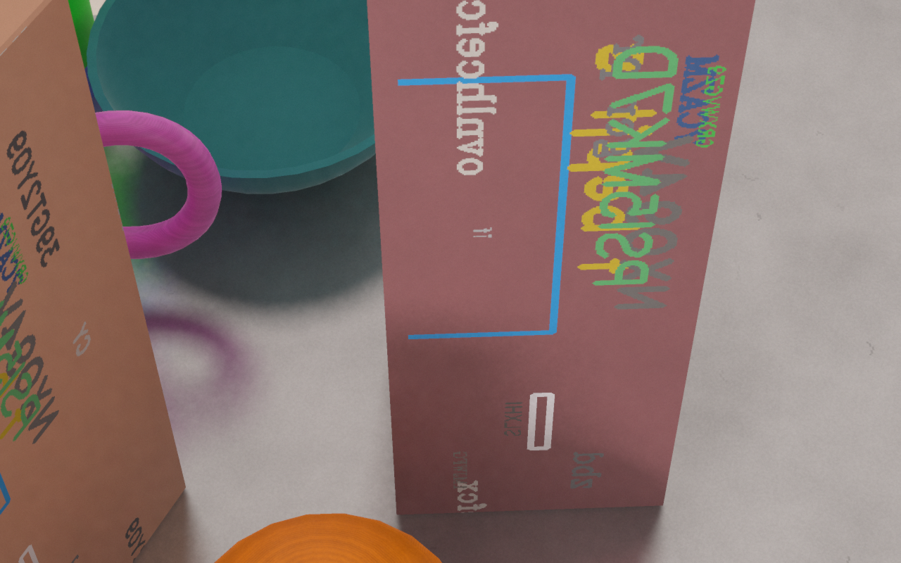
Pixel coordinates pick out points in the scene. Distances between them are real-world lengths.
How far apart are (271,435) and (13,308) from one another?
153mm

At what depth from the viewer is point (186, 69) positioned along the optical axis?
2.019 feet

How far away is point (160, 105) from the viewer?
0.603 metres

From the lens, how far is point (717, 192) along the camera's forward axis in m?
0.407

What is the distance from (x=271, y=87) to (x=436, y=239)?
0.213 m

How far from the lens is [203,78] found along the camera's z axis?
61.7 cm

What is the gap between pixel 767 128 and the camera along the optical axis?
608mm

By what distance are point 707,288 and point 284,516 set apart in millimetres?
151

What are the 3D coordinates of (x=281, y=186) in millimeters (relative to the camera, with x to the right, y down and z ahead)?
(-52, -29, 559)

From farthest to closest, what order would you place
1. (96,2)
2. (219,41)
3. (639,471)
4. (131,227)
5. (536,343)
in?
(96,2) → (219,41) → (131,227) → (639,471) → (536,343)

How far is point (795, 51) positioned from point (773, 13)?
19mm

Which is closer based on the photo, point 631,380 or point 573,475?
point 631,380

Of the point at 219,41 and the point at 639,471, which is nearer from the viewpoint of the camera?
the point at 639,471

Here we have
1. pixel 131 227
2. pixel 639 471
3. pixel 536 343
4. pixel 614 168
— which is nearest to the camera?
pixel 614 168

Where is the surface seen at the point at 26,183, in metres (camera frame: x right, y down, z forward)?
(-0.089, -0.021, 0.381)

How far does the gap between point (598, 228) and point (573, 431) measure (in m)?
0.089

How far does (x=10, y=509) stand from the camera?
0.432 metres

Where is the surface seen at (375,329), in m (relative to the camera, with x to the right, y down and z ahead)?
(-0.023, 0.015, 0.560)

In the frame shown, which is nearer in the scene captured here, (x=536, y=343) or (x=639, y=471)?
(x=536, y=343)

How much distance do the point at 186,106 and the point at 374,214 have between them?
0.077m

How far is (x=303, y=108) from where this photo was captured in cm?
60.9

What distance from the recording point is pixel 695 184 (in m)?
0.405

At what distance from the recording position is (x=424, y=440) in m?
0.488
